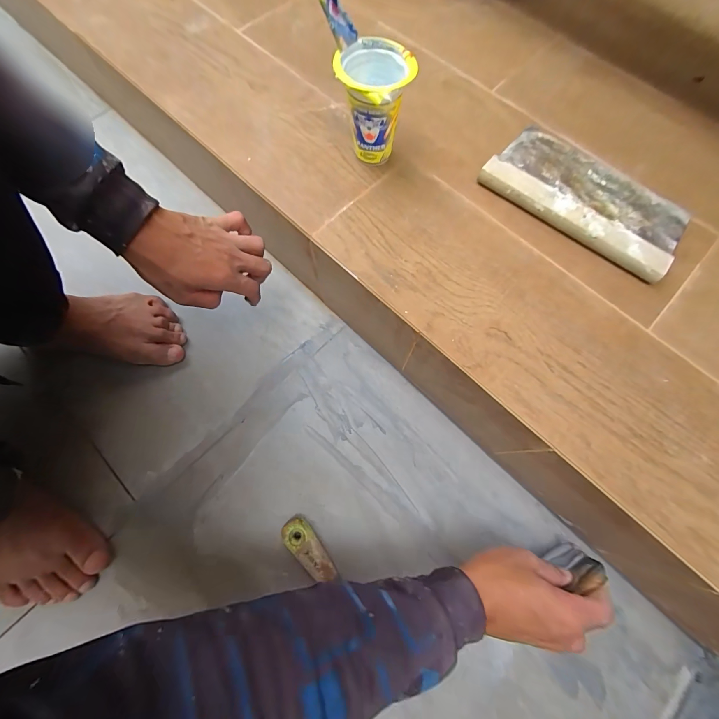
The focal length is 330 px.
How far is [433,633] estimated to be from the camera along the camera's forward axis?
0.798 ft

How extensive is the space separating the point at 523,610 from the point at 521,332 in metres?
0.23

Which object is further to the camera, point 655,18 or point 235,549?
point 655,18

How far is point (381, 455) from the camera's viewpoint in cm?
41.3

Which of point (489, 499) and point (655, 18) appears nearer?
point (489, 499)

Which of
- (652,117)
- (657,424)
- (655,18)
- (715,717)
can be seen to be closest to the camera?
(657,424)

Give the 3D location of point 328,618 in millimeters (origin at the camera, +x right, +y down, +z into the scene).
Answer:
(-22, 190, 239)

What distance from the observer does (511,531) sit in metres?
0.38

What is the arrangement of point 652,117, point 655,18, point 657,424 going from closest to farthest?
point 657,424 < point 652,117 < point 655,18

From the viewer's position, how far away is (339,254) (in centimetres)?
32.5

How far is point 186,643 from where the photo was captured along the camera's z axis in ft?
0.69

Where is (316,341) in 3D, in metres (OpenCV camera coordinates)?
(-0.061, -0.026, 0.457)

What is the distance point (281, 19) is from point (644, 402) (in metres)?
0.62

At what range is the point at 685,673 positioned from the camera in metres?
0.35

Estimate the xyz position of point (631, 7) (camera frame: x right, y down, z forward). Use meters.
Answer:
(0.371, -0.480, 0.444)

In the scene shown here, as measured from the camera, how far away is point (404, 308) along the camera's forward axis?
306 mm

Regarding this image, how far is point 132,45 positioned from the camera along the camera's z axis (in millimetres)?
410

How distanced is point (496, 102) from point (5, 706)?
64.5 centimetres

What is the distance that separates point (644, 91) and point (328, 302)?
0.47m

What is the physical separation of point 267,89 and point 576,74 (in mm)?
382

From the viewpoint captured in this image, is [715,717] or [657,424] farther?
[715,717]

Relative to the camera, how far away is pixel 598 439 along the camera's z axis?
0.895 ft

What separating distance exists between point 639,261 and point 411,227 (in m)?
0.22
